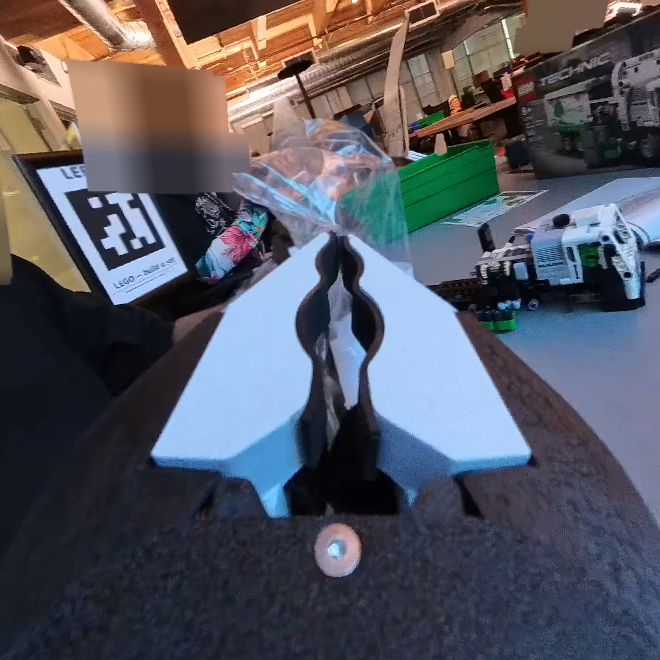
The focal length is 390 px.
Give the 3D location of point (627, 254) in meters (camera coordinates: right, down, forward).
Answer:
(0.234, -0.060, 0.295)

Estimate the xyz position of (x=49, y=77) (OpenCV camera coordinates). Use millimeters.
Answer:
(-2717, -2459, 3620)

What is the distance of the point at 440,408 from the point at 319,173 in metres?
0.115

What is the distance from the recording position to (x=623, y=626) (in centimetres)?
4.7

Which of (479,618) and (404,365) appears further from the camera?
(404,365)

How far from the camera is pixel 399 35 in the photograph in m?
1.230

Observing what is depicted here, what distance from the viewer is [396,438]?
7.1cm

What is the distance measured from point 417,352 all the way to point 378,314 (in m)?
0.015

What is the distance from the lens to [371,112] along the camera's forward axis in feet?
5.104

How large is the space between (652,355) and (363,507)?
203 mm

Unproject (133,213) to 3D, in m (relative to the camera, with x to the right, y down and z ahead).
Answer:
(-0.393, -0.237, 0.782)

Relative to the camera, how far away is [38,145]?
3.314 metres

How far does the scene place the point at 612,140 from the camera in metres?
0.538

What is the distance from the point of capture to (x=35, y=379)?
0.304 metres

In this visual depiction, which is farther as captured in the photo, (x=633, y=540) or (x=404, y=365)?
(x=404, y=365)

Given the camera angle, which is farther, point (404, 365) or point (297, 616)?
point (404, 365)

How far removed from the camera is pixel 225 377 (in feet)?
0.266

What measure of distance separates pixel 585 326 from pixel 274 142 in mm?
268

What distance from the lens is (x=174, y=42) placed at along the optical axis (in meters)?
3.382

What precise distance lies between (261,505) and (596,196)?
61.4cm

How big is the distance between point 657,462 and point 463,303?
0.726ft
